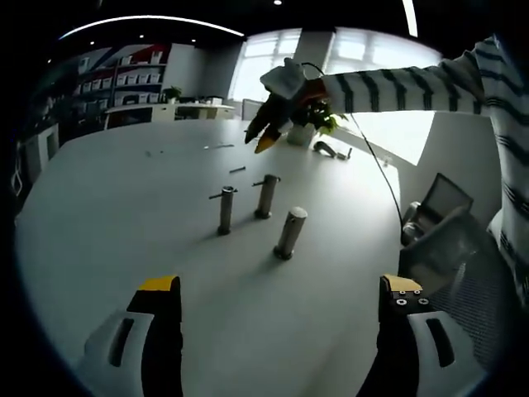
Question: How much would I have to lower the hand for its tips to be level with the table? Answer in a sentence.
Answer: I'd estimate 6cm.

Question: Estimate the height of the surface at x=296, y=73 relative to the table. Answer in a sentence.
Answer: Its height is 23cm.

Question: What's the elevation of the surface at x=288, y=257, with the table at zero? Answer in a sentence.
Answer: Its height is 0cm.

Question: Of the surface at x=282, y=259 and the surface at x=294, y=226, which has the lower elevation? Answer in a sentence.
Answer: It's the surface at x=282, y=259.

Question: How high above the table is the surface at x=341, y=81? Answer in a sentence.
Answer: It's 25cm up.

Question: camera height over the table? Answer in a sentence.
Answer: The camera is at 16cm.

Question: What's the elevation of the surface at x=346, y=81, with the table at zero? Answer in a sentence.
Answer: It's 25cm up.

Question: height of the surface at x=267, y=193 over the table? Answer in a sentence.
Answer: Its height is 4cm.

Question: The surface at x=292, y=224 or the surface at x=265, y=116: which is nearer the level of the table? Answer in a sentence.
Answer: The surface at x=292, y=224 is lower.

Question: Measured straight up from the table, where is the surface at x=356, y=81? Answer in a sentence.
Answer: It's 26cm up.

